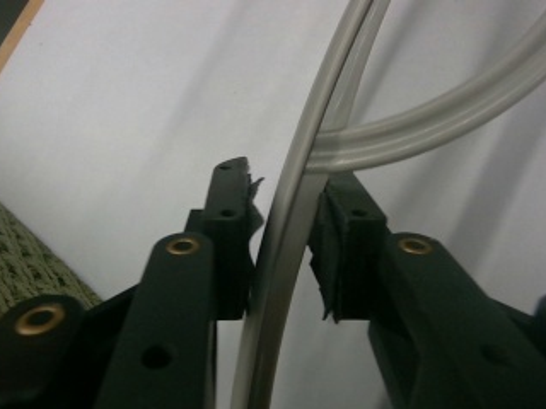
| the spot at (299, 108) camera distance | 16.9 centimetres |
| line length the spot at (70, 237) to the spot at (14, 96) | 17.3 centimetres |
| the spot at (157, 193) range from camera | 19.0 centimetres |
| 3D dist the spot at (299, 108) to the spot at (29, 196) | 19.4 centimetres |
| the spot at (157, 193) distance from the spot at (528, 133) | 15.9 centimetres |
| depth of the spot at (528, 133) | 12.7 centimetres |
